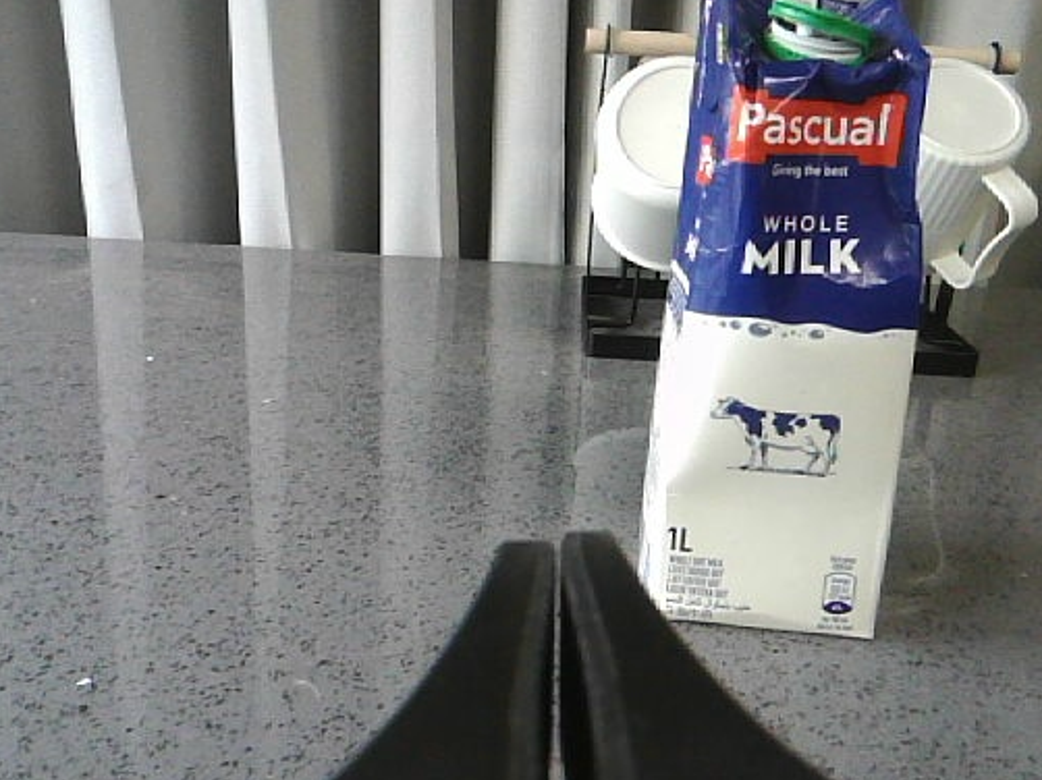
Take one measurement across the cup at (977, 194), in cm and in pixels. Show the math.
Actual size ≈ 11.4 cm
Opposite edges: (977, 65), (977, 283)
Apparent size = 283 - 65 = 218 px
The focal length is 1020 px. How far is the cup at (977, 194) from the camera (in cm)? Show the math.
Distance = focal length × actual size / apparent size = 1020 × 11.4 / 218 = 53.3 cm
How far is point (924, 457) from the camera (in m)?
0.47
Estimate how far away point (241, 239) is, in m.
0.78
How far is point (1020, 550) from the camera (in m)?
0.40
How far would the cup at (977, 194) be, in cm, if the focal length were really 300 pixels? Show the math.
Distance = focal length × actual size / apparent size = 300 × 11.4 / 218 = 15.7 cm
